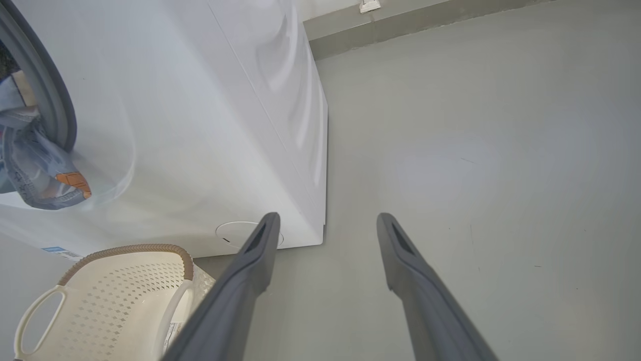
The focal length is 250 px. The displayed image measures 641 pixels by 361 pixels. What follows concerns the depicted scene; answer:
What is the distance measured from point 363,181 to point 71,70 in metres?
0.431

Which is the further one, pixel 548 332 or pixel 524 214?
pixel 524 214

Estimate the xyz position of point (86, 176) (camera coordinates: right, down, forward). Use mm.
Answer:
(-310, -2, 310)

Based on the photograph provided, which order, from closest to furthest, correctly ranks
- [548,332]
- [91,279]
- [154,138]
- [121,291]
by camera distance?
[154,138], [548,332], [91,279], [121,291]

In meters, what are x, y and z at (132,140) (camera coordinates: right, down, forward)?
(-0.185, -0.037, 0.235)

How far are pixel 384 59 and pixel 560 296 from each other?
27.05 inches

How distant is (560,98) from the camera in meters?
0.462

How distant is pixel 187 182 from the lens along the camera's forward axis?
28.2 cm

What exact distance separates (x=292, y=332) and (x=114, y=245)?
1.186ft

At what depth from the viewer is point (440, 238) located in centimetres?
37.7

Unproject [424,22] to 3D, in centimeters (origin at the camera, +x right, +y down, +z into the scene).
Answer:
(32.4, -48.8, 75.3)

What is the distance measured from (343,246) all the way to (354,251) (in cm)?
2.1

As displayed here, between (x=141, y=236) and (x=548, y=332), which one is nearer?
(x=548, y=332)

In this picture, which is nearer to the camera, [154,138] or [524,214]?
[154,138]

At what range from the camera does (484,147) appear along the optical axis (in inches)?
17.75

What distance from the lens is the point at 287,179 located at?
304mm

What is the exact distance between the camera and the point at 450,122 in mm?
513

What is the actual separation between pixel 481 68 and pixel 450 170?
32.8 cm

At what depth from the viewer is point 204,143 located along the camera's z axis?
0.236 m

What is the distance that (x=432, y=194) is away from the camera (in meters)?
0.427

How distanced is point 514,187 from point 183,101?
1.544 feet

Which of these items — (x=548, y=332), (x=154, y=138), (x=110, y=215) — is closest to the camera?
(x=154, y=138)

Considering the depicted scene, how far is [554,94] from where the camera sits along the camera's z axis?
1.544 feet
